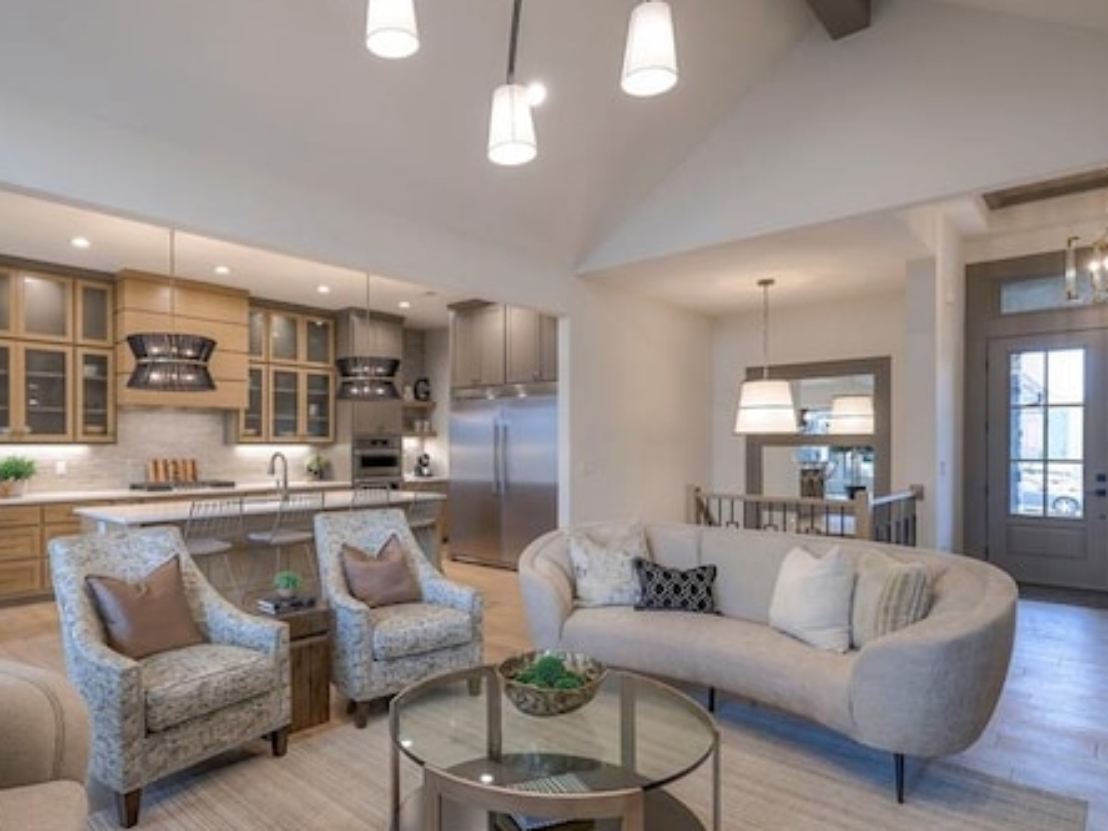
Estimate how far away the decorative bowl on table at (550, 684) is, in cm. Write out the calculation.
Edges: (503, 686), (603, 678)
Real span ~ 33.5 cm
Span in the image = sqrt((603 - 503)**2 + (686 - 678)**2) = 100 px
Focal length ~ 690 px
Distance = focal length * real span / span in the image = 690 * 33.5 / 100 = 231.2 cm
